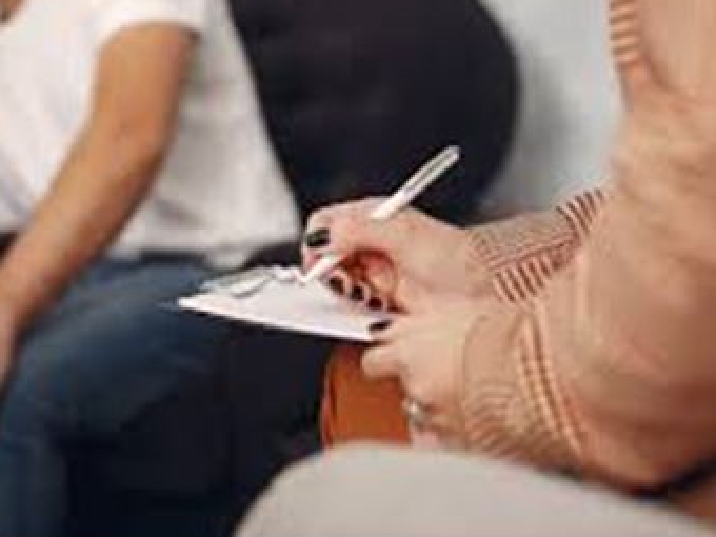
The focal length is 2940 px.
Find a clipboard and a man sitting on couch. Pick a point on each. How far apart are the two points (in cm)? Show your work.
Clipboard: at (283, 304), depth ≈ 215.2 cm
Man sitting on couch: at (81, 188), depth ≈ 334.6 cm
Offset in the image plane ≈ 24.3 cm
Depth offset = 334.6 - 215.2 = 119.4 cm
Total distance = √(offset in the image plane² + depth offset²) = √(24.3² + 119.4²) = 121.8 cm
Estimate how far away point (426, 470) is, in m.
1.732
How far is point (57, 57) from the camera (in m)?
3.382
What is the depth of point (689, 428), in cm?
184.2
